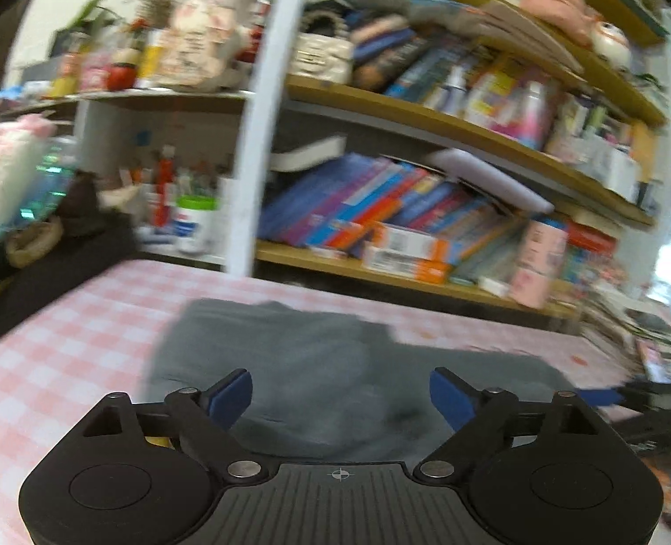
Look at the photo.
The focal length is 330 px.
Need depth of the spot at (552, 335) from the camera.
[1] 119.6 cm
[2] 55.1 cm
2
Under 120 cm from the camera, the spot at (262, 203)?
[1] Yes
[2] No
1
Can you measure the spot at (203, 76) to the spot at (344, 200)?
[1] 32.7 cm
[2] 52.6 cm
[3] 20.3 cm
1
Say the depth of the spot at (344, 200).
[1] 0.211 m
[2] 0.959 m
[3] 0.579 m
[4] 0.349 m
3
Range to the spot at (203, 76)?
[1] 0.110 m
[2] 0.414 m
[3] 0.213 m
2
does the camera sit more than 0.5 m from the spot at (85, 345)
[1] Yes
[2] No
2
